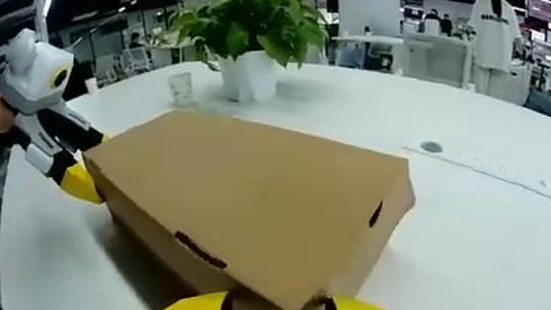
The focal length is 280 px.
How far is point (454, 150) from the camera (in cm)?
39.9
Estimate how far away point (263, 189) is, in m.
0.162
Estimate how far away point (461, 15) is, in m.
4.669
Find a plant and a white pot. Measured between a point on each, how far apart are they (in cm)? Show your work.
Plant: at (255, 17), depth: about 54.9 cm
White pot: at (249, 76), depth: about 64.2 cm
Offset in the image plane: about 11.4 cm
Depth offset = 64.2 - 54.9 = 9.3 cm
Straight-line distance = sqrt(offset in the image plane^2 + depth offset^2) = sqrt(11.4^2 + 9.3^2) = 14.7 cm
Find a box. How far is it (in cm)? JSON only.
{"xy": [278, 217], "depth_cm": 14.1}
